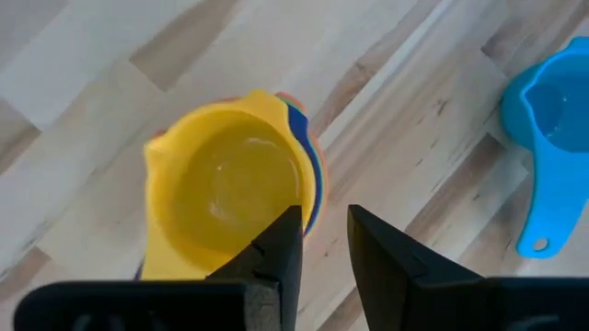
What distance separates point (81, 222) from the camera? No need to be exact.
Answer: 7 inches
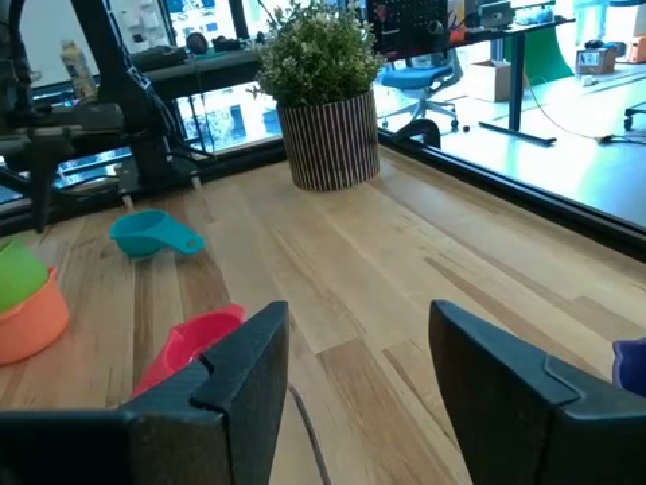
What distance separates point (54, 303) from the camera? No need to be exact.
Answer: 15 inches
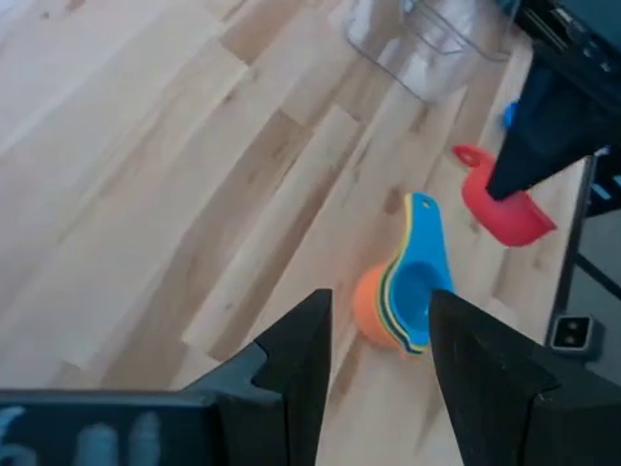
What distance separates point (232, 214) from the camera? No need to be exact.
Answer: 15 inches
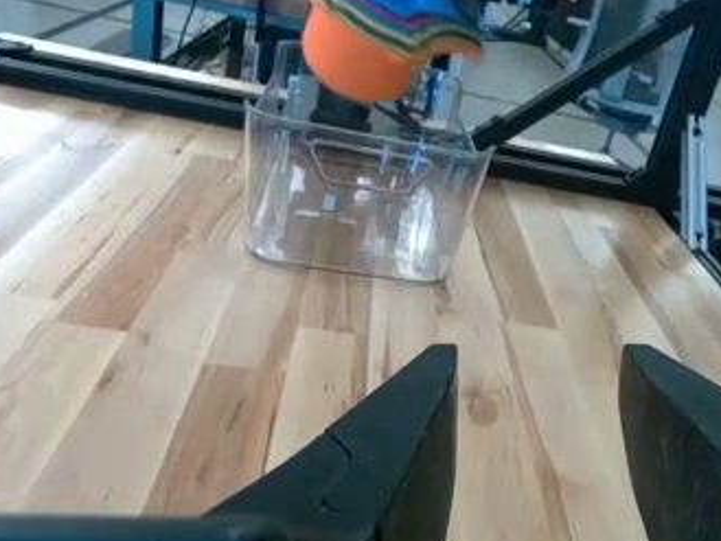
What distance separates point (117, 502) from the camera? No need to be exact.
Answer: 12 inches
